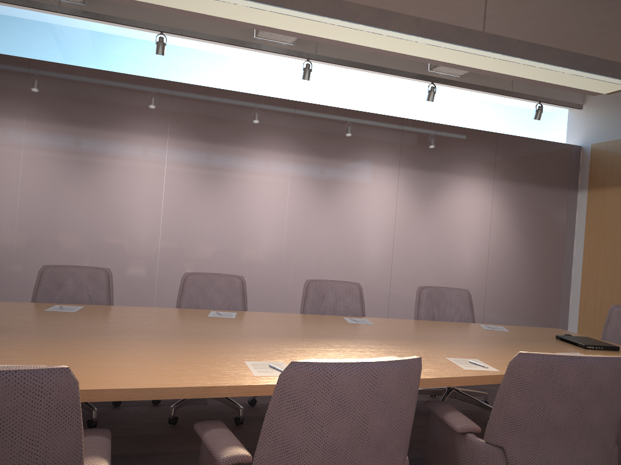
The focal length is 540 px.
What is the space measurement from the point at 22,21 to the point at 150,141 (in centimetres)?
202

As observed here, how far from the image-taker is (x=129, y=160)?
6.40 metres

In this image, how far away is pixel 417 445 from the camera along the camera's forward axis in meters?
3.50

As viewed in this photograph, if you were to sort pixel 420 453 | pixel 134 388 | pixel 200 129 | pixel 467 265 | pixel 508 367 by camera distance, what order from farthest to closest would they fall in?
1. pixel 467 265
2. pixel 200 129
3. pixel 420 453
4. pixel 508 367
5. pixel 134 388

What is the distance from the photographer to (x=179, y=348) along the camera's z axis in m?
2.40

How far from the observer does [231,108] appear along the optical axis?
6.76 meters

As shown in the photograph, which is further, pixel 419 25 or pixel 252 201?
pixel 252 201

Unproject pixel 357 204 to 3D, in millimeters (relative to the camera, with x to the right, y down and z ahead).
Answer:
(635, -375, 7311)

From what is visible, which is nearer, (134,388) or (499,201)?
(134,388)

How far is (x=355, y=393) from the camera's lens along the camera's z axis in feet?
4.98

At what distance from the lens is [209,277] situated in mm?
4109

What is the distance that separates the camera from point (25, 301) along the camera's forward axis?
240 inches

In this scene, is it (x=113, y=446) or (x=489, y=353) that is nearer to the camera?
(x=489, y=353)

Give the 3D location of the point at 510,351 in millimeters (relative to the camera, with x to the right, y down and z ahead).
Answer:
(1087, 650, 2947)

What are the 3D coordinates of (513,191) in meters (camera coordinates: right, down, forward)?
(3.02, -0.61, 8.08)

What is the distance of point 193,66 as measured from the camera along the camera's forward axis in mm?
6936

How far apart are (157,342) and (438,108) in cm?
657

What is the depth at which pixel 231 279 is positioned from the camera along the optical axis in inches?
162

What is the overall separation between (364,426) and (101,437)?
81cm

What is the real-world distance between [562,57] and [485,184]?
479 centimetres

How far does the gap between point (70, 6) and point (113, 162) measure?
182cm

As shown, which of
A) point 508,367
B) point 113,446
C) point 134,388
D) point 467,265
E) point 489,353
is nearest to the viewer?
point 134,388

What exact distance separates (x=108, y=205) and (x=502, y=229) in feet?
18.0
